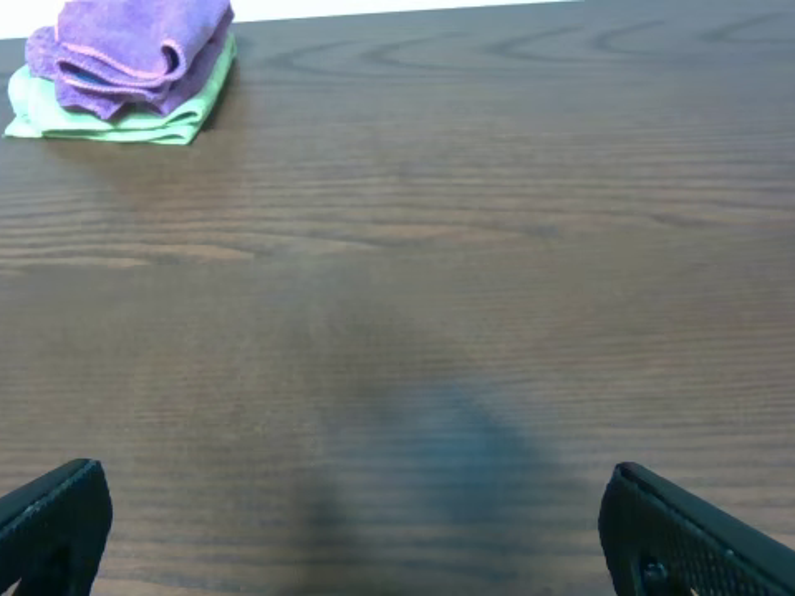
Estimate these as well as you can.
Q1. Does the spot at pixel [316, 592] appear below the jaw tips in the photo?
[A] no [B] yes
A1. B

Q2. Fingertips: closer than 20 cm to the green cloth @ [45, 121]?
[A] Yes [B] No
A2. B

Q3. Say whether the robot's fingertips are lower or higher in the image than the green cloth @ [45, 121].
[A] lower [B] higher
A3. A

